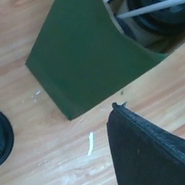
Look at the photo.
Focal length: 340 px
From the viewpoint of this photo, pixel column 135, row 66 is 293 millimeters away.
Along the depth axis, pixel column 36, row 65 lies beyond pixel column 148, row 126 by 357 millimeters.
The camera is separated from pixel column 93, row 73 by 356 millimeters.
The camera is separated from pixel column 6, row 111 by 486 millimeters.
